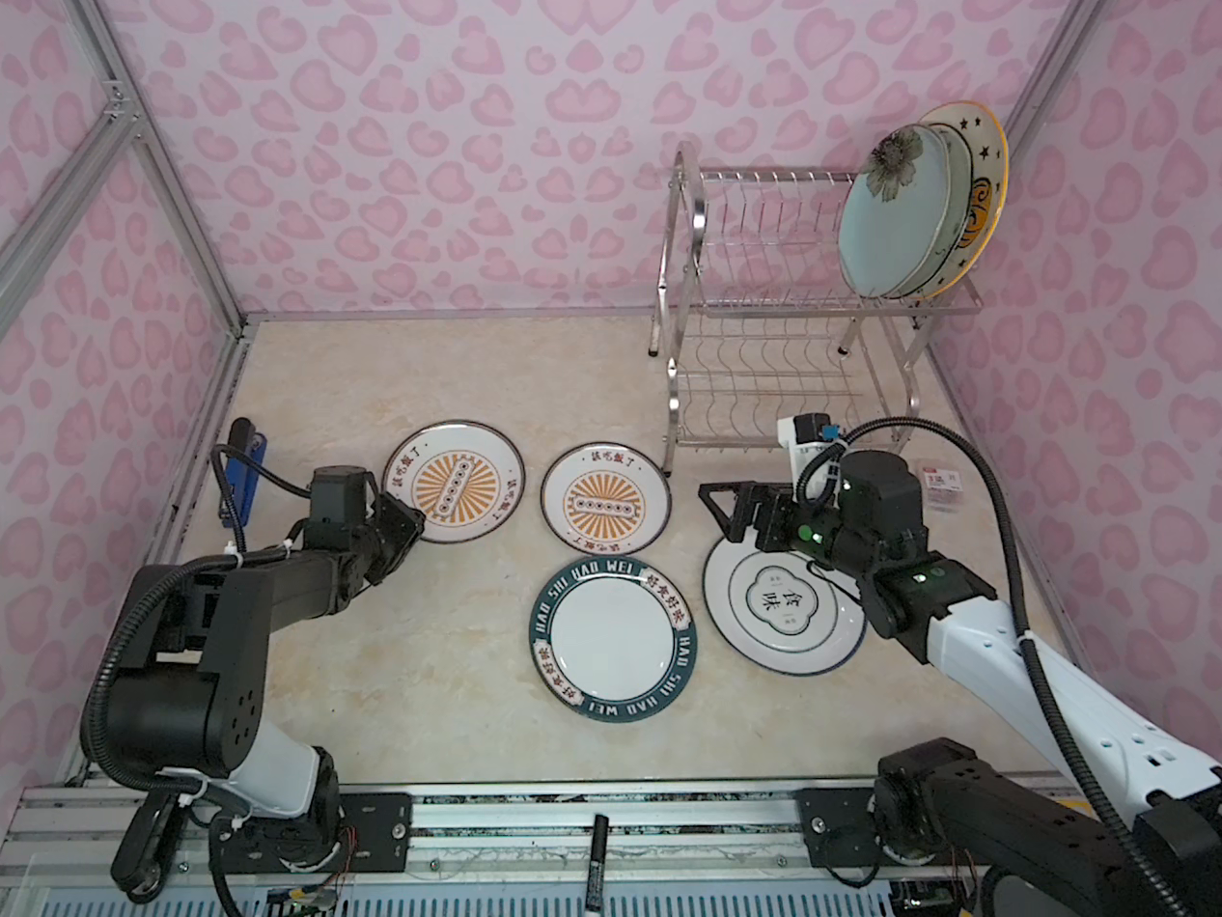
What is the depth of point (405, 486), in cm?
100.0
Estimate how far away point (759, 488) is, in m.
0.734
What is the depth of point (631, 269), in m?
1.209
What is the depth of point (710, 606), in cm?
88.4
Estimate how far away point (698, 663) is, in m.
0.859
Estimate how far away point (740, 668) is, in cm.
85.8
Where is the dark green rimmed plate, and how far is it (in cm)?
(610, 641), 86.8 cm
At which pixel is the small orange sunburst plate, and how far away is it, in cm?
(609, 498), 99.8 cm
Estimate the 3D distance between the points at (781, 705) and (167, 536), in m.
0.842
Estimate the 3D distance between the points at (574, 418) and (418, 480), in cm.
24.9
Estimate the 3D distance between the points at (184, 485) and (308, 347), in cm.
28.4
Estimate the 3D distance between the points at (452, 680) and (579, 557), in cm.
21.5
